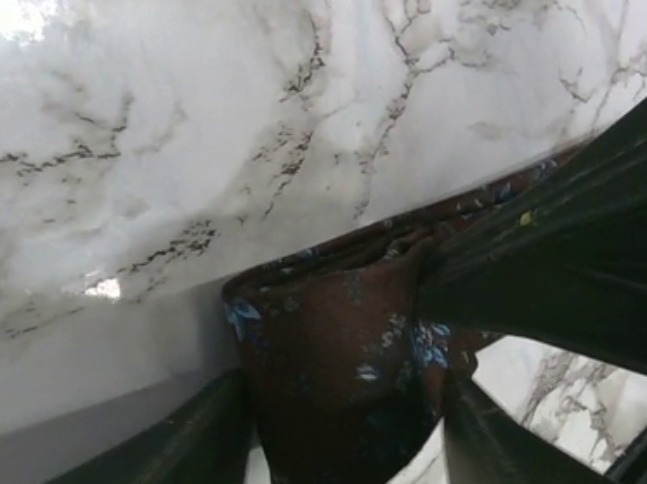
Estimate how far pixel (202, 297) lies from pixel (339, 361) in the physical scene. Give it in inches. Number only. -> 1.3
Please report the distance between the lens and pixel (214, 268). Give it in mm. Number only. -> 149
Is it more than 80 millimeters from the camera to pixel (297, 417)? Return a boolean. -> True
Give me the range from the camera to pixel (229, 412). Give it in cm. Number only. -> 12.4
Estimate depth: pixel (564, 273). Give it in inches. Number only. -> 5.7
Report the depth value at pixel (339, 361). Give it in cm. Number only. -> 13.7
